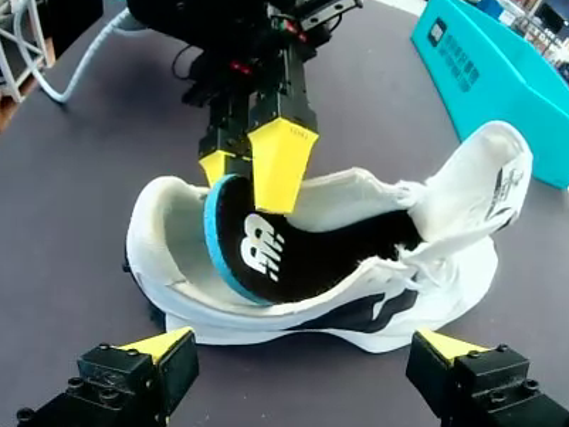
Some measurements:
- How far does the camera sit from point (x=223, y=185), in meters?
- around 0.132 meters
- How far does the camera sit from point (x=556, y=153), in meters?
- around 0.320 meters
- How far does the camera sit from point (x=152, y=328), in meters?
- around 0.196 meters
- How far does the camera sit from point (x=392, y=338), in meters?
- around 0.197 meters
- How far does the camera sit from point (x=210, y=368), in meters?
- around 0.190 meters
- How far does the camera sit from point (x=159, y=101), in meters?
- around 0.310 meters
